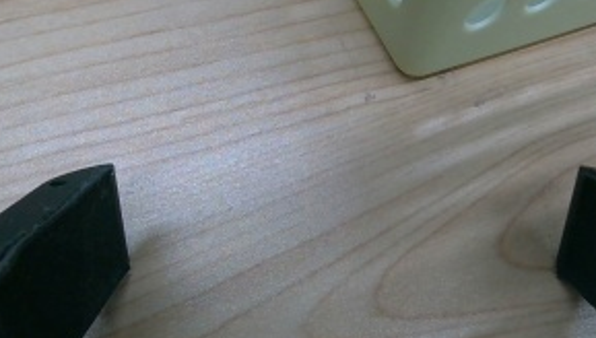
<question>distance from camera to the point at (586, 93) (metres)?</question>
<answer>0.116</answer>
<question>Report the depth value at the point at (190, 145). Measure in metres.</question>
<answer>0.110</answer>
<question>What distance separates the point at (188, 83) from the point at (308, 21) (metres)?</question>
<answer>0.038</answer>
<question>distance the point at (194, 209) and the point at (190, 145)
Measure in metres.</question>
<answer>0.017</answer>
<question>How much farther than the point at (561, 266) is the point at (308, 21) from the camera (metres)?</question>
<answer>0.032</answer>
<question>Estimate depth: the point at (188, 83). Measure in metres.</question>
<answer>0.118</answer>
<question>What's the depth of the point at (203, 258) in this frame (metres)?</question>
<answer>0.098</answer>
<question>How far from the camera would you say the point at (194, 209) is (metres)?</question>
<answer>0.103</answer>
